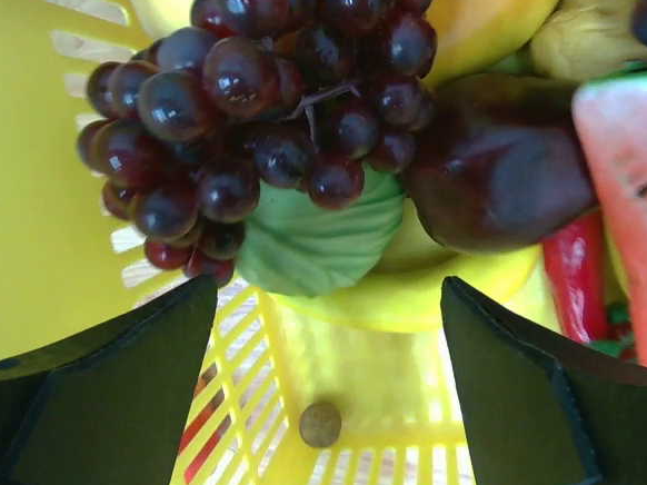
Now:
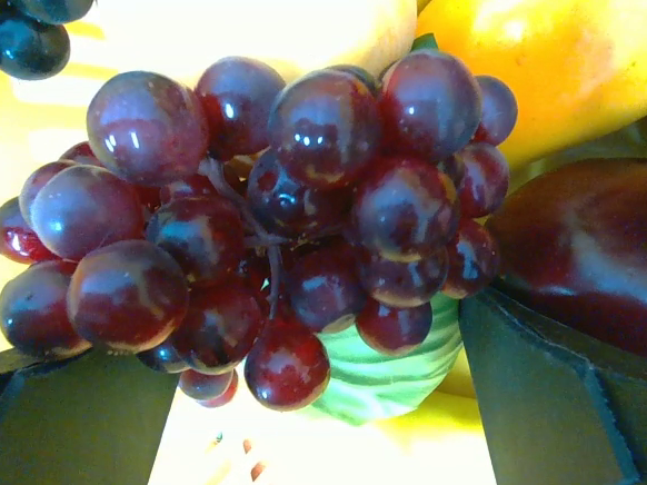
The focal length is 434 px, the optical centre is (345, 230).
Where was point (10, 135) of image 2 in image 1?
[38, 26]
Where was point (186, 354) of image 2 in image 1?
on the gripper
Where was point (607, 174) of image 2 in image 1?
[497, 77]
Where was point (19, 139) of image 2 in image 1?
[45, 31]
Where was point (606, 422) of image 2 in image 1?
on the gripper
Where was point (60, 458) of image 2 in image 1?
on the gripper
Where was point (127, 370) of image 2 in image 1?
on the gripper
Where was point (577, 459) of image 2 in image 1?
on the gripper
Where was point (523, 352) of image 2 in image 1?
on the gripper
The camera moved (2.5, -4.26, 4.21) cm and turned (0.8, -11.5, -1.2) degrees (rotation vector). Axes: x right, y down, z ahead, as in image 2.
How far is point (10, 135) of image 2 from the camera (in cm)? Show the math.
In image 1: (38, 26)
Lens distortion: small
Without the rotation = (38, 26) rotated by (-0.8, 11.5, 1.2) degrees = (159, 50)
Shift in x = 159 − 10 = 149 px
Pixels from centre = 159 − 345 = -186 px
Depth = (focal length × move right − pixels from centre × move ahead) / shift = (434 × 2.5 − (-186) × 4.21) / 149 = (1085 − (-783.06)) / 149 = 1868.06 / 149 = 12.5 cm
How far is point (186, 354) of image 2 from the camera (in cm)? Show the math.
In image 1: it moves with the camera, so can't triangulate
Depth ≈ 8.6 cm
